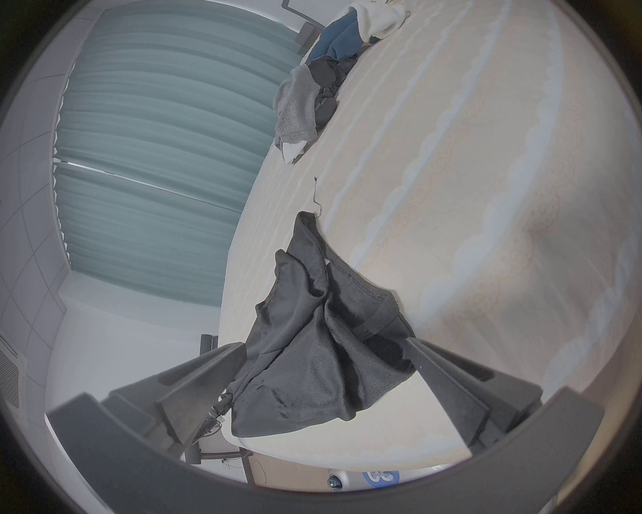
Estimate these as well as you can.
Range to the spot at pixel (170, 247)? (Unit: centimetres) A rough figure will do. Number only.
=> 157
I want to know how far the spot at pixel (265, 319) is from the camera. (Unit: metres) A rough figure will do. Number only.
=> 0.27
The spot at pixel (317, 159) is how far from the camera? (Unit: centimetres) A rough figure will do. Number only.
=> 29
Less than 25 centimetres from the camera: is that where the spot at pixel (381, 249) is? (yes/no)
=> Yes.
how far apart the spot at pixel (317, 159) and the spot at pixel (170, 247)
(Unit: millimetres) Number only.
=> 2110
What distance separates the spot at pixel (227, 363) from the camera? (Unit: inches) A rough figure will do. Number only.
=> 3
